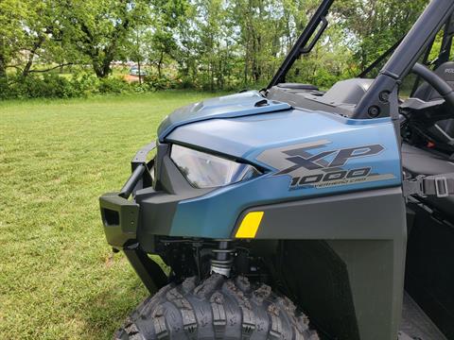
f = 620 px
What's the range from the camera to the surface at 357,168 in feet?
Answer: Approximately 6.6 feet
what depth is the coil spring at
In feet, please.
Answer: Approximately 7.5 feet
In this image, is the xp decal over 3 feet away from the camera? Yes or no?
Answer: Yes
